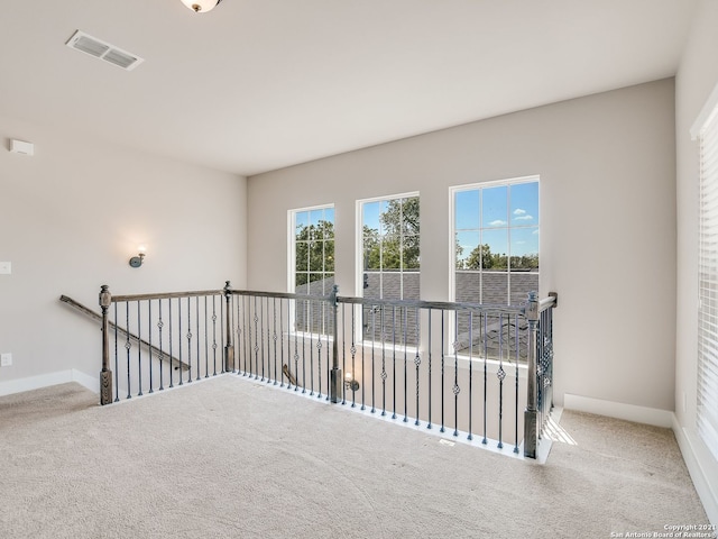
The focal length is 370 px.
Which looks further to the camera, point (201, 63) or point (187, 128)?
point (187, 128)

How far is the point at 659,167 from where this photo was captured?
9.39 ft

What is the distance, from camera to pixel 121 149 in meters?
4.48

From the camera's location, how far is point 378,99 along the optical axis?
10.6ft

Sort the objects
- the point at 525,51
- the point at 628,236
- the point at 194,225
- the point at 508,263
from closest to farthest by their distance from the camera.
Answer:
1. the point at 525,51
2. the point at 628,236
3. the point at 508,263
4. the point at 194,225

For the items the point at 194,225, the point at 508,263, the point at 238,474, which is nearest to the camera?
the point at 238,474

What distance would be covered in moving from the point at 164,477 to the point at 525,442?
7.06 feet

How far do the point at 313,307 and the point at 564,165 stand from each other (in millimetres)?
3545

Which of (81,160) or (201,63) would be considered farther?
(81,160)

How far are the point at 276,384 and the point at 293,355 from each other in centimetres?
192

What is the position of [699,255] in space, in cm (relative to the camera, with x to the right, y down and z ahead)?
(201, -8, 217)

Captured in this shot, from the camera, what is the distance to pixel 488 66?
2.70m

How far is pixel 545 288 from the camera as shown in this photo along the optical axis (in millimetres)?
3348

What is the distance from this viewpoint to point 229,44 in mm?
2424

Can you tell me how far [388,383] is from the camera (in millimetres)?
4418

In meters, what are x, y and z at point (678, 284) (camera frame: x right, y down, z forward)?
(2.38, 0.11, 2.74)

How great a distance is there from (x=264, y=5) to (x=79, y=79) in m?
1.83

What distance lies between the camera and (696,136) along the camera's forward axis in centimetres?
211

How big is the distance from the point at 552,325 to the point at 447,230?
1381 mm

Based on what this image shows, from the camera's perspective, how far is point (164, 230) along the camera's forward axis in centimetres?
491

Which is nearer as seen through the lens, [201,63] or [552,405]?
[201,63]

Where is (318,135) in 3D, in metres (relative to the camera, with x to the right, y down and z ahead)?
(-0.46, -1.50, 4.12)

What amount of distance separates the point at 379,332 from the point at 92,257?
348 centimetres
